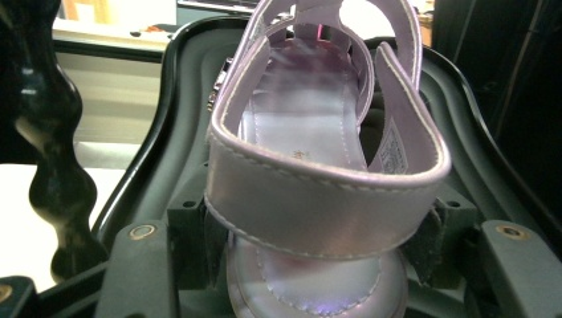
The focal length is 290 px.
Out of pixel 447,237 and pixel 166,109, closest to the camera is pixel 447,237.
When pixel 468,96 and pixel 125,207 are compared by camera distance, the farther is pixel 468,96.
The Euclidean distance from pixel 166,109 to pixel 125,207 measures 7.7 centimetres.
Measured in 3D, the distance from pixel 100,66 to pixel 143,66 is 18.9 centimetres.
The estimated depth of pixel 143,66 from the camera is 126.6 centimetres.
